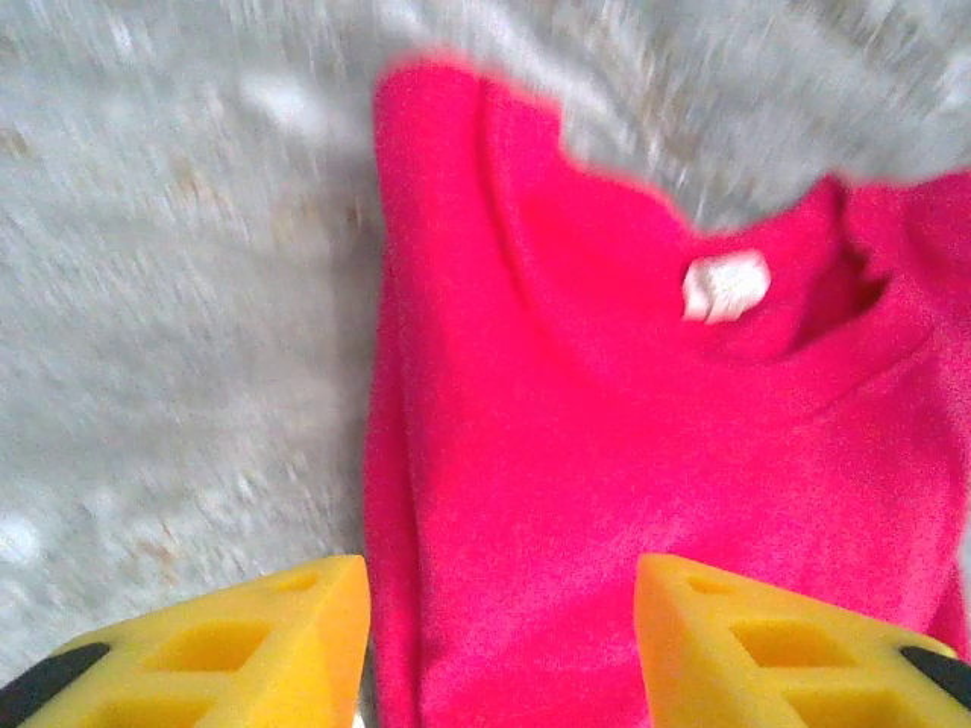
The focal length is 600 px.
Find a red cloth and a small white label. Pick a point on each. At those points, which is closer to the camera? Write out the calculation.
Red cloth: at (568, 431), depth ≈ 14.6 cm
Small white label: at (725, 287), depth ≈ 19.2 cm
Compare the depths: 14.6 < 19.2
Answer: red cloth
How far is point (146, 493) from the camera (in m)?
0.130
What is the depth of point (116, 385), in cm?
12.8
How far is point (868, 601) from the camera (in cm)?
19.5
